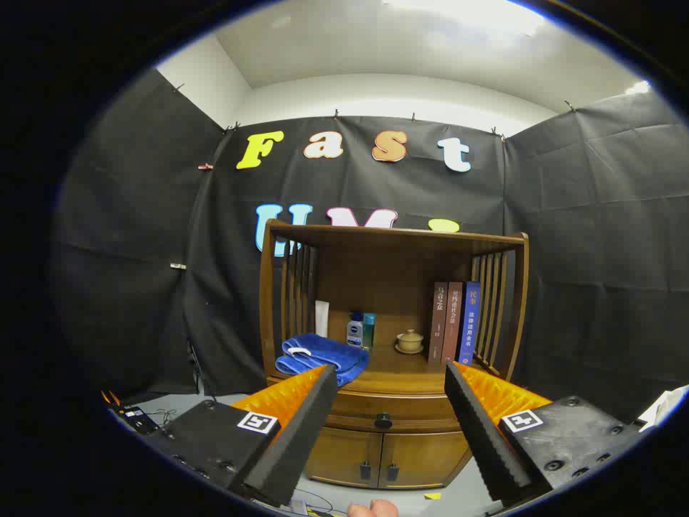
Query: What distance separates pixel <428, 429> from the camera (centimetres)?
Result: 34.4
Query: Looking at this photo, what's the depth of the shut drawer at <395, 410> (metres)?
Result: 0.382
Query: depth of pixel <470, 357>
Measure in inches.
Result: 20.1
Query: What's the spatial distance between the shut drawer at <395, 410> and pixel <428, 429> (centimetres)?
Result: 9.1
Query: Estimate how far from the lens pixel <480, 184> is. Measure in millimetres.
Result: 1086
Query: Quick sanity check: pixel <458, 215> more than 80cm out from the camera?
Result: Yes.
